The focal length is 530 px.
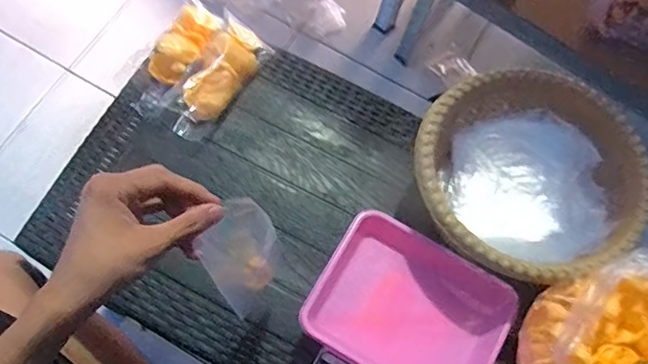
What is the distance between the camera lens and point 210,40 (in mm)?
787

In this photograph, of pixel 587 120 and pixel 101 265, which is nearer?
pixel 101 265

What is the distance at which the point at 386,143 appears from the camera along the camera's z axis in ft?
2.647

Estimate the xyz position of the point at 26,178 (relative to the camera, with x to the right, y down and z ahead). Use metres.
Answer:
(-0.714, -0.009, 1.245)

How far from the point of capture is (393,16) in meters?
1.417

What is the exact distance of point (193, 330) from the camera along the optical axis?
0.673 meters

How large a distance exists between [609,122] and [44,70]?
1235 mm

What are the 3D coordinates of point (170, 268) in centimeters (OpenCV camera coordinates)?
(-20.4, 11.4, 68.3)

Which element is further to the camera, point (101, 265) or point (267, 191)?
point (267, 191)

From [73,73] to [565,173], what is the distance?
44.12 inches

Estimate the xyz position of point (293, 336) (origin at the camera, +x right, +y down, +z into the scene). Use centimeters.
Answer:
(-4.1, 19.8, 66.7)

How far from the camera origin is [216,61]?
77.8 centimetres

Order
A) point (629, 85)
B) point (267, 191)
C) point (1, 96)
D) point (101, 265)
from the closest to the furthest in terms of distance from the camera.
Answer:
point (101, 265), point (267, 191), point (629, 85), point (1, 96)

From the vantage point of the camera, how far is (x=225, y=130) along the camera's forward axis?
0.773 metres

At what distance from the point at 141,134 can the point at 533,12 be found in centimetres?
83.0

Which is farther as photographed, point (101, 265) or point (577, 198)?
point (577, 198)

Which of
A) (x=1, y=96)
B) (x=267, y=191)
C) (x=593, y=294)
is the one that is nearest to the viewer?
(x=593, y=294)

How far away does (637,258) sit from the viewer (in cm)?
56.0

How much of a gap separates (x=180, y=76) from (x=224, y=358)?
15.75 inches

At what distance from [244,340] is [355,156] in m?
0.308

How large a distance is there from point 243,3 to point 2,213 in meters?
0.794

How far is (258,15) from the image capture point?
1.432 m

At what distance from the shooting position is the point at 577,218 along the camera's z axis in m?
0.707
